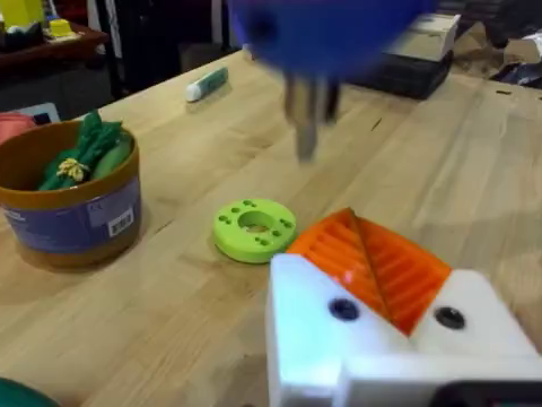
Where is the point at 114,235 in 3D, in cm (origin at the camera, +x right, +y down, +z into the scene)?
(-14.9, 3.1, 38.4)

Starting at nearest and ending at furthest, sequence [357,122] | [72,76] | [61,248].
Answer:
[61,248] → [357,122] → [72,76]

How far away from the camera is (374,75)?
791 mm

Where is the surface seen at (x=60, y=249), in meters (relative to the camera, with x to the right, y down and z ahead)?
(-0.190, 0.041, 0.363)

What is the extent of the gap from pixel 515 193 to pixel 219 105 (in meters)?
0.473

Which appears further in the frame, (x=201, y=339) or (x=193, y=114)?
(x=193, y=114)

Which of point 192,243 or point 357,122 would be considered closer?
point 192,243

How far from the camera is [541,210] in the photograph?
500mm

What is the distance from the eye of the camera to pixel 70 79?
3268 mm

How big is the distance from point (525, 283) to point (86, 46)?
4.945 feet

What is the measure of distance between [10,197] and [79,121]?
0.136 metres

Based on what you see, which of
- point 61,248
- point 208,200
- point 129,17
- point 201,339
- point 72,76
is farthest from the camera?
point 72,76

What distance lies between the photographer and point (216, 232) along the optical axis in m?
0.416

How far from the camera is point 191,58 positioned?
8.234 feet

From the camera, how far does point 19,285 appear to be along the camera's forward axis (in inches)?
14.69

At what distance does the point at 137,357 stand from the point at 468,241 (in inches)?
13.84

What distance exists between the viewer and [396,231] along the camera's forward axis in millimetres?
457

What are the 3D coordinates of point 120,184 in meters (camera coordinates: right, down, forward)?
(-0.135, -0.017, 0.363)

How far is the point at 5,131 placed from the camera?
0.473 m

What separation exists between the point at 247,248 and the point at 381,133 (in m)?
0.356

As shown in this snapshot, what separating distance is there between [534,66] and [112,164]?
3.740ft

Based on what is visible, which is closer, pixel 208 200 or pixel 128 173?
pixel 128 173

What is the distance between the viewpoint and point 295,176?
1.779ft
